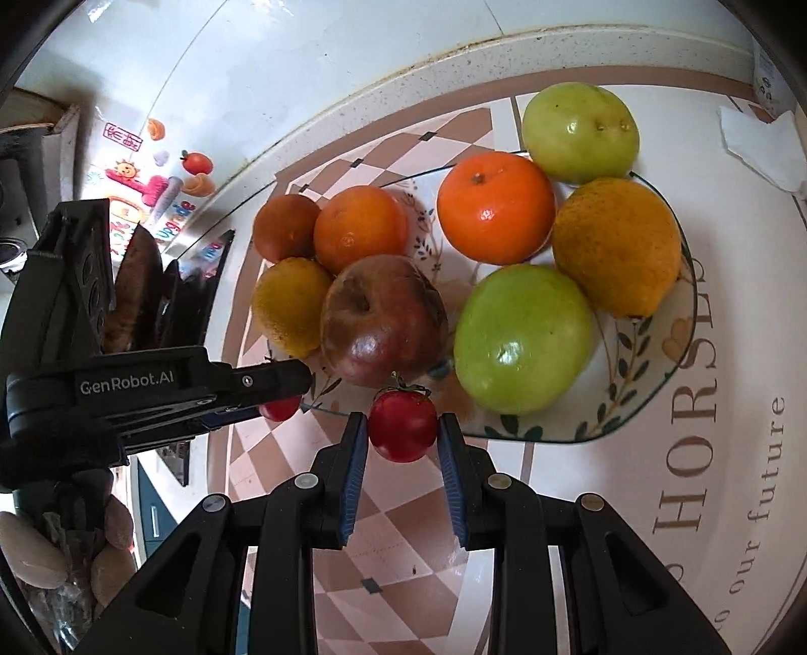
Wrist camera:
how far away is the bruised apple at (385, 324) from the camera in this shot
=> 13.0 cm or so.
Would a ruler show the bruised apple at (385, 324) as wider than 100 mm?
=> no
